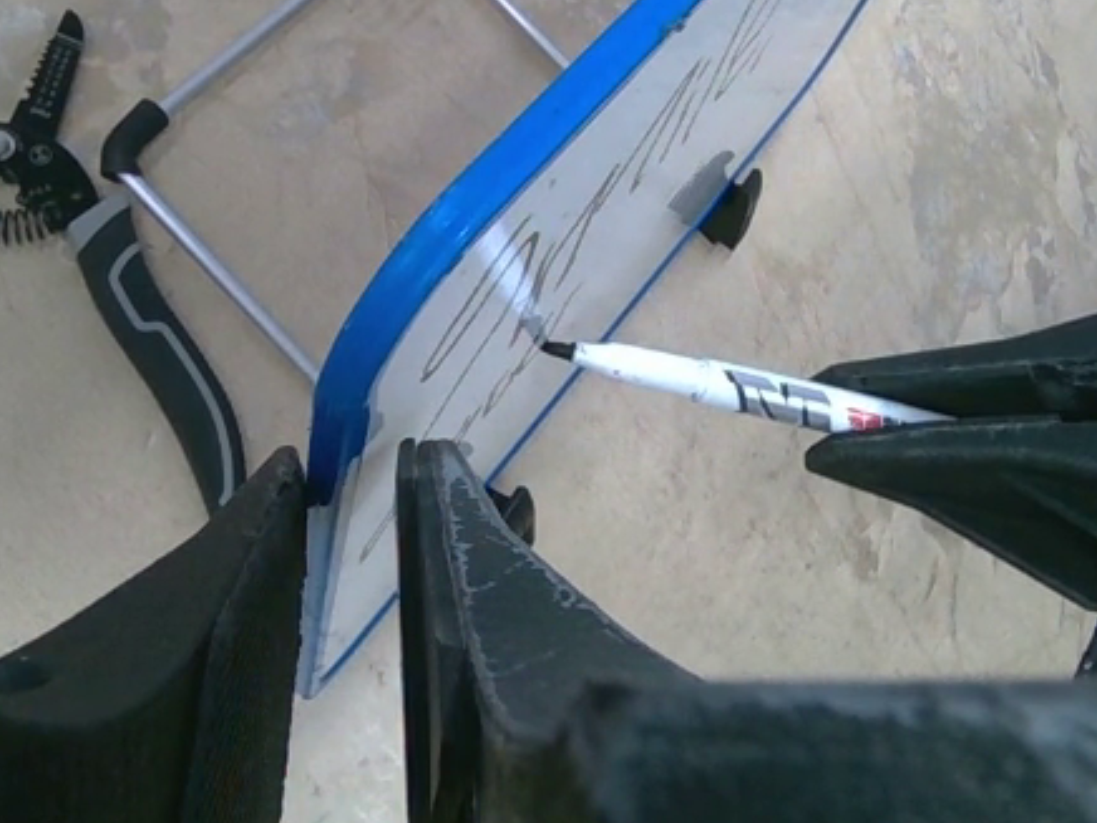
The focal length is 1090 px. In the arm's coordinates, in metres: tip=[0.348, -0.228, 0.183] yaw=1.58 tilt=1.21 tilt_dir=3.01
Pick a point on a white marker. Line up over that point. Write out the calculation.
White marker: at (733, 386)
Spot straight below the gripper: (171, 563)
Gap right in the picture: about 0.093 m
Gap up in the picture: about 0.028 m
Picture right, in the arm's axes = (cos(yaw), sin(yaw)) = (cos(1.58), sin(1.58)) = (-0.009, 1.000)
Picture up, in the arm's axes = (-sin(yaw), cos(yaw)) = (-1.000, -0.009)
Move = gap right * picture right + gap up * picture up = 0.093 * (-0.009, 1.000) + 0.028 * (-1.000, -0.009) = (-0.029, 0.093) m
Goal = tip + move = (0.348, -0.228) + (-0.029, 0.093) = (0.319, -0.135) m
Distance to move = sqrt((-0.029)^2 + 0.093^2) = 0.097 m
Lined up to begin with (within 0.02 m)? 0.097 >= 0.02, so no
